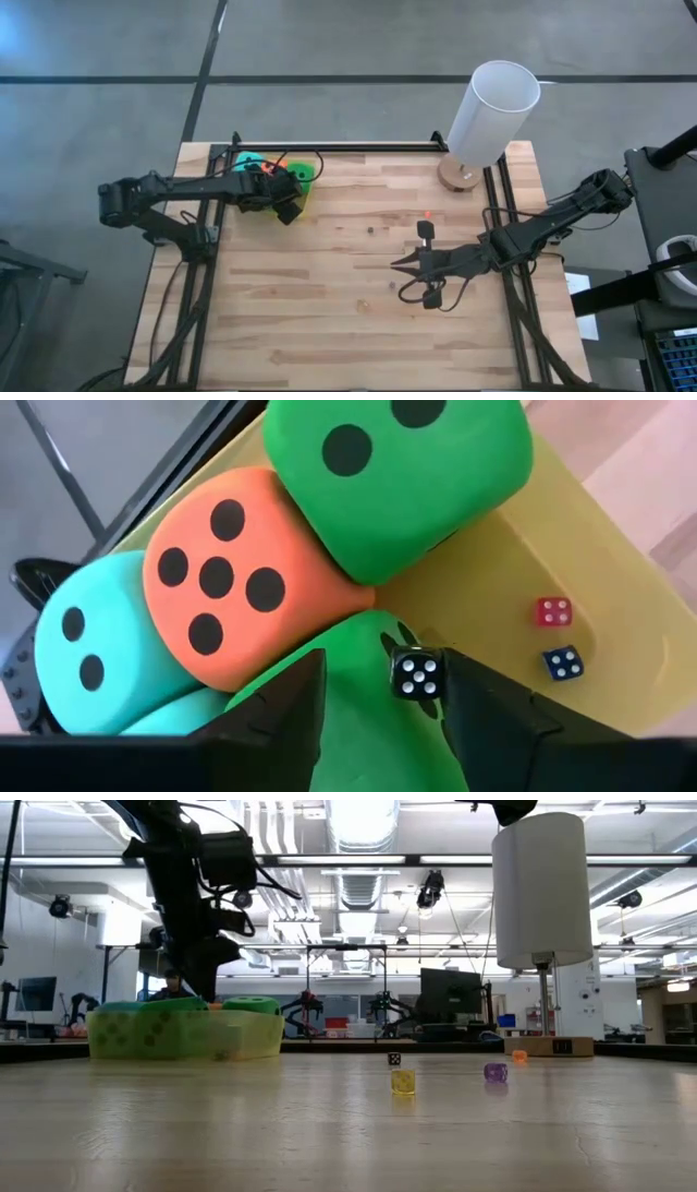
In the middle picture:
Which would be closer to the fingertips, the big foam dice at (x=235, y=578) or the small black die at (x=417, y=673)?
Answer:
the small black die
